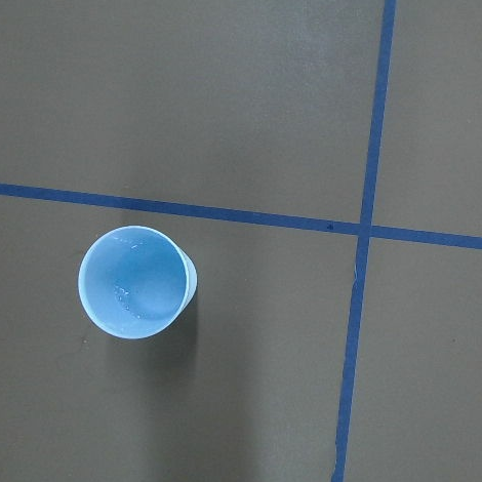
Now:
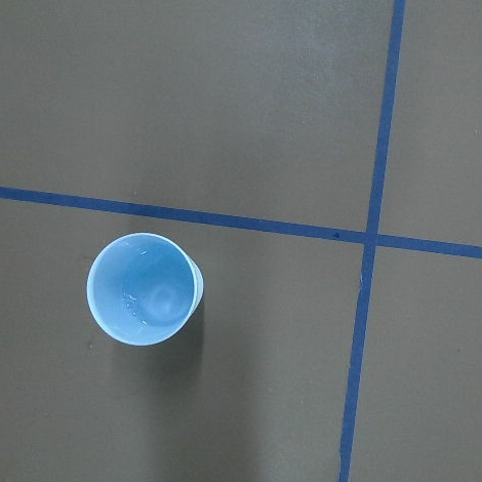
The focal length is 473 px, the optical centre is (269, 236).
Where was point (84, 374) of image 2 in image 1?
[78, 369]
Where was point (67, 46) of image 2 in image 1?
[57, 40]
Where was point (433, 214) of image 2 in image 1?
[426, 205]
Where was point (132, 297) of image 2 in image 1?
[125, 291]
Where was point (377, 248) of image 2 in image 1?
[371, 239]
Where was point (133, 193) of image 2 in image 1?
[125, 187]
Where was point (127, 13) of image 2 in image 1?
[117, 6]
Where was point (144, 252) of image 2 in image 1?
[135, 246]
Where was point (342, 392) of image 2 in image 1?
[337, 384]
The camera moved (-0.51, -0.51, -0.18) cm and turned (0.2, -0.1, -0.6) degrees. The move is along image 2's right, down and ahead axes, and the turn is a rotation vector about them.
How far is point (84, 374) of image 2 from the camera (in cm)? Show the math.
In image 1: (78, 369)
Lens distortion: small
Corrected for the turn = (78, 369) rotated by (-0.2, 0.1, 0.6) degrees = (77, 369)
Disparity in x = 77 − 84 = -7 px, too small to triangulate
Depth ≈ 41.0 cm
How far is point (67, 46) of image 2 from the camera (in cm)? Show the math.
In image 1: (57, 40)
Lens distortion: small
Corrected for the turn = (57, 40) rotated by (-0.2, 0.1, 0.6) degrees = (60, 40)
Disparity in x = 60 − 67 = -7 px, too small to triangulate
Depth ≈ 42.9 cm
